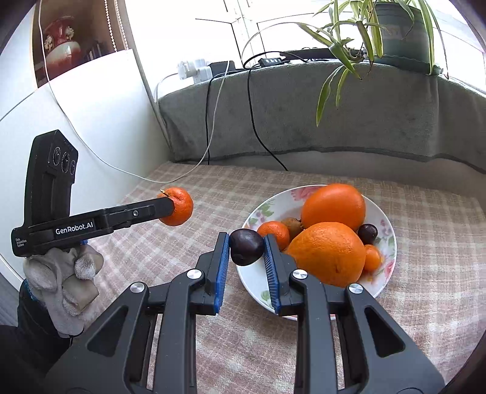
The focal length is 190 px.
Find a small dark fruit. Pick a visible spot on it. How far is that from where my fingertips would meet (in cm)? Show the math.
Where the fingertips would meet: pixel (245, 242), depth ≈ 12.9 cm
Small dark fruit: pixel (247, 245), depth ≈ 11.0 cm
Ahead = object depth − fingertip depth = 11.0 − 12.9 = -1.9 cm
Right of the fingertips ≈ 0.1 cm
Down from the fingertips ≈ -0.4 cm
Straight-line distance = √(ahead² + right² + down²) = √((-1.9)² + 0.1² + (-0.4)²) = 1.9 cm
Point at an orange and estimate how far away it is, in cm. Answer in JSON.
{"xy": [330, 251], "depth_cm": 12.1}
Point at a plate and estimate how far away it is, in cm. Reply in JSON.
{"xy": [285, 204], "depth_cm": 24.5}
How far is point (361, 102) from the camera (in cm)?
23.5
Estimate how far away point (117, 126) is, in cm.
39.3
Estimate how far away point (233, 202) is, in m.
0.318
